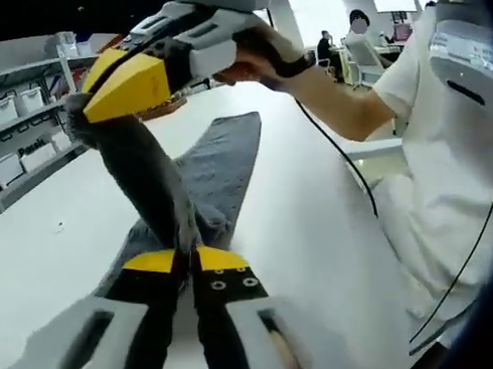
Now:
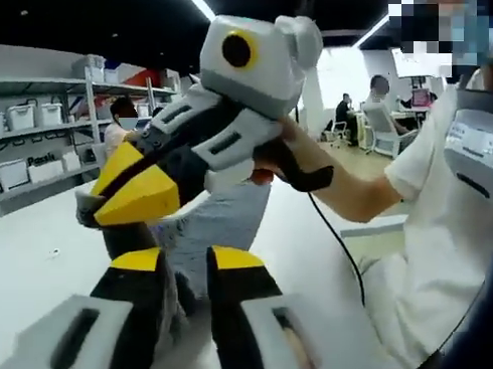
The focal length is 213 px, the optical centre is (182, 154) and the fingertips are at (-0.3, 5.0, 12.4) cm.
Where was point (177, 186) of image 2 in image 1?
[163, 64]
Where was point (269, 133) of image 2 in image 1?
[245, 22]
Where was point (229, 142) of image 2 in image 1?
[208, 29]
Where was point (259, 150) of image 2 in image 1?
[238, 36]
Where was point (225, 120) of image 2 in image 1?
[202, 18]
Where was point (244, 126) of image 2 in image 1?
[221, 20]
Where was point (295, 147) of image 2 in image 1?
[274, 42]
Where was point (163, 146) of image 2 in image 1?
[146, 42]
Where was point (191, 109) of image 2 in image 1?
[168, 17]
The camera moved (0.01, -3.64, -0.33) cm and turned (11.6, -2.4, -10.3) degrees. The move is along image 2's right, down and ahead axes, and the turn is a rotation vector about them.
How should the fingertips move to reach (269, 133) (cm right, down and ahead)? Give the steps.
In image 1: (245, 22)
Lens distortion: too large to triangulate
Depth by eye ≈ 13.4 cm
Right of the camera ≈ 5.8 cm
Down from the camera ≈ -1.4 cm
From the fingertips = (right, down, depth) - fingertips = (5.8, -1.4, 13.4) - (-0.3, 5.0, 12.4) = (6.1, -6.4, 1.0) cm
Between the fingers? no
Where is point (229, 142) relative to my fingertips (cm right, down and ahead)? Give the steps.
In image 1: (208, 29)
Lens distortion: too large to triangulate
Depth by eye ≈ 13.6 cm
Right of the camera = (x - centre x) × depth / focal length = (229 - 182) × 13.6 / 213 = 3.0 cm
Down from the camera = (y - centre y) × depth / focal length = (142 - 154) × 13.6 / 213 = -0.8 cm
From the fingertips = (right, down, depth) - fingertips = (3.0, -0.8, 13.6) - (-0.3, 5.0, 12.4) = (3.3, -5.8, 1.2) cm
Between the fingers? no
